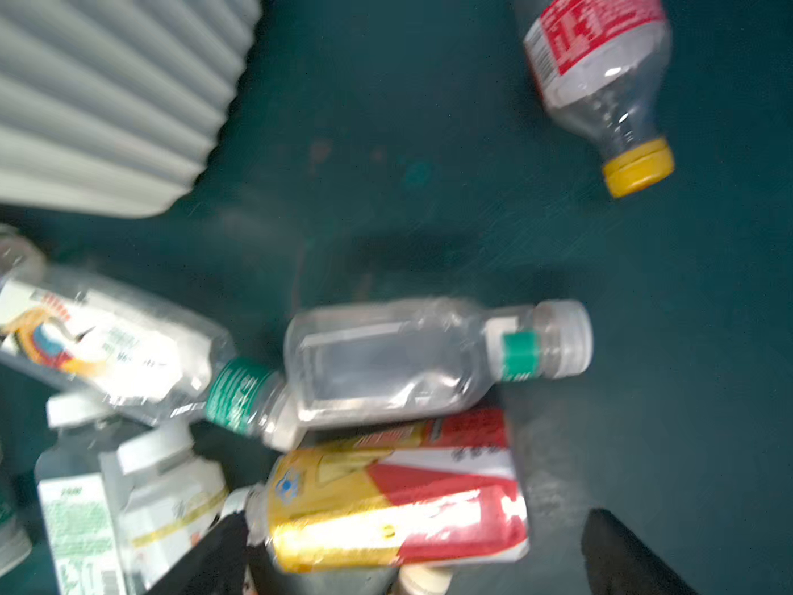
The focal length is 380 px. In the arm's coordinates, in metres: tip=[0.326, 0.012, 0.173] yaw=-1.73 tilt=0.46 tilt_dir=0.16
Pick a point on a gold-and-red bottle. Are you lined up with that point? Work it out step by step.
Gold-and-red bottle: pixel (392, 501)
Spot straight below the gripper: (436, 410)
Error right in the image ≈ -0.021 m
Error up in the image ≈ -0.042 m
Image right, in the arm's axes = (cos(yaw), sin(yaw)) = (cos(-1.73), sin(-1.73)) = (-0.159, -0.987)
Image up, in the arm's axes = (-sin(yaw), cos(yaw)) = (0.987, -0.159)
Move = error right × image right + error up × image up = -0.021 × (-0.159, -0.987) + (-0.042) × (0.987, -0.159) = (-0.038, 0.027) m
New position = tip + move = (0.326, 0.012) + (-0.038, 0.027) = (0.288, 0.039) m
Distance to move = √((-0.038)² + 0.027²) = 0.047 m
Lined up (within 0.02 m)? 0.047 ≥ 0.02, so no
